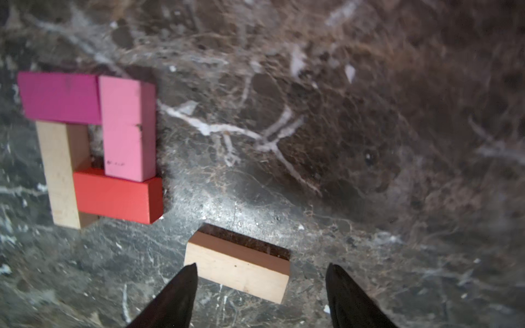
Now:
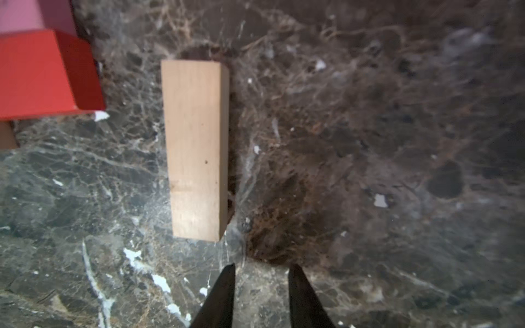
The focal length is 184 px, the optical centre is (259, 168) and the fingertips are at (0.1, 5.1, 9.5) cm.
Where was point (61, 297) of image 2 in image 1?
[100, 314]
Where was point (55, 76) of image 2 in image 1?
[142, 206]
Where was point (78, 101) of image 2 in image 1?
[151, 219]
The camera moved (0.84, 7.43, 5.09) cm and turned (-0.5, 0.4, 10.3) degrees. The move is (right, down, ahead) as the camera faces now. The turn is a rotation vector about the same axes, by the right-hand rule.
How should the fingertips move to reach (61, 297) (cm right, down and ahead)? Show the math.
In image 1: (100, 314)
Lens distortion: small
With the camera's turn undone = (100, 314) rotated by (0.5, -0.4, -10.3) degrees = (128, 338)
Shift in x = 128 - 61 = 67 px
Pixels from centre = 128 - 259 = -131 px
Depth = (focal length * move right - pixels from centre * move ahead) / shift = (184 * 0.84 - (-131) * 5.09) / 67 = (154.56 - (-666.79)) / 67 = 821.35 / 67 = 12.3 cm
Right of the camera: about -13.3 cm
Down from the camera: about 8.1 cm
Offset = (right, down, depth) - fingertips = (-13.3, 8.1, 12.3) - (0.1, 5.1, 9.5) = (-13.4, 3.0, 2.8) cm
Between the fingers? no
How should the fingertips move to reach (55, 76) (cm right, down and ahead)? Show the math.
In image 1: (142, 206)
Lens distortion: small
With the camera's turn undone = (142, 206) rotated by (0.5, -0.4, -10.3) degrees = (149, 225)
Shift in y = 225 - 76 = 149 px
Pixels from centre = 225 - 168 = 57 px
Depth = (focal length * move down - pixels from centre * move ahead) / shift = (184 * 7.43 - 57 * 5.09) / 149 = (1367.12 - 290.13) / 149 = 1076.99 / 149 = 7.2 cm
Right of the camera: about -8.0 cm
Down from the camera: about -3.4 cm
Offset = (right, down, depth) - fingertips = (-8.0, -3.4, 7.2) - (0.1, 5.1, 9.5) = (-8.1, -8.5, -2.3) cm
Between the fingers? no
